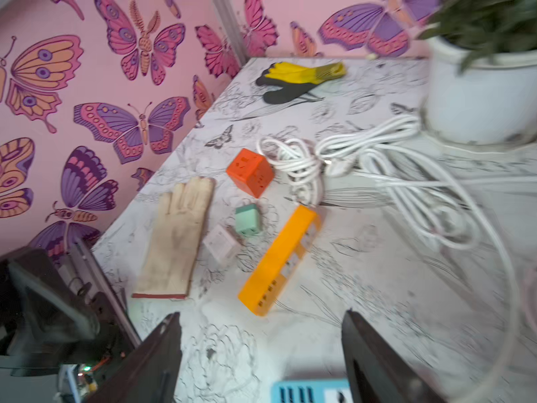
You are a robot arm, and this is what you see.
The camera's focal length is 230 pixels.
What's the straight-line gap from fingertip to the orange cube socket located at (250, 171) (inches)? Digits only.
13.0
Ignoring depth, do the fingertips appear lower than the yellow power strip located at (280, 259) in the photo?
yes
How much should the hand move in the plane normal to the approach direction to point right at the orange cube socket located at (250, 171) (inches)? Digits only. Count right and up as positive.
(-0.9, -2.2)
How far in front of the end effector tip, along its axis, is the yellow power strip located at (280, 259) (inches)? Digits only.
7.3
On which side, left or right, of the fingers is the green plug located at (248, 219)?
left
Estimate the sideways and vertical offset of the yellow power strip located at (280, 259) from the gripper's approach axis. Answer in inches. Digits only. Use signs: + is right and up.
(0.9, -5.0)
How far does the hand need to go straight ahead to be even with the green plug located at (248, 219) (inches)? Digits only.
11.1
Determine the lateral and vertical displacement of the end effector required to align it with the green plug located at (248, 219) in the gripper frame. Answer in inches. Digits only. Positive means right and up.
(-1.0, -4.9)
